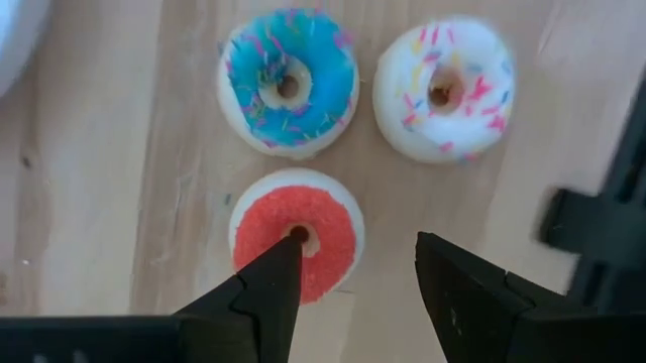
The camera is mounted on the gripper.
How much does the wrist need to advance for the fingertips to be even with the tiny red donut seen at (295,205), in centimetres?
0.7 cm.
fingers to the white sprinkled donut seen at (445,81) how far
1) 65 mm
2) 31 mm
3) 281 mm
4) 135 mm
1
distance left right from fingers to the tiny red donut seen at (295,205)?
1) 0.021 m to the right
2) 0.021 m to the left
2
